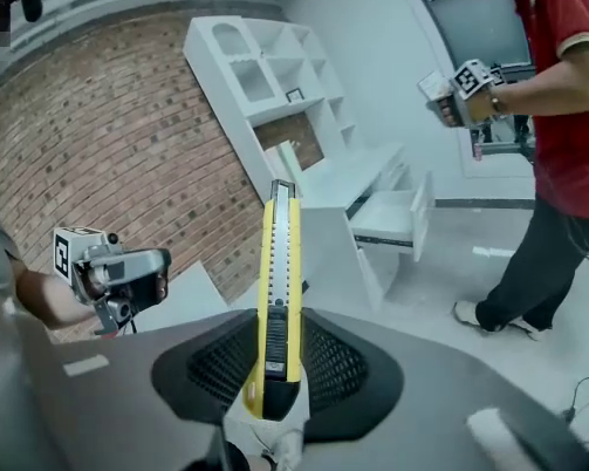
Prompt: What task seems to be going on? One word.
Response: Gripping

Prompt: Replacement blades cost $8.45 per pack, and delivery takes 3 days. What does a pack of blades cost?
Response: A pack of replacement blades costs $8.45.

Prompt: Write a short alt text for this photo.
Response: A gripper holds a yellow and black utility knife in a room with white shelving and a brick wall.

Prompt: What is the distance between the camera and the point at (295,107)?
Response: 0.973 m.

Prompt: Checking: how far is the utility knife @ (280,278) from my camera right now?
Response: 0.112 m.

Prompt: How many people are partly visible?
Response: Two people

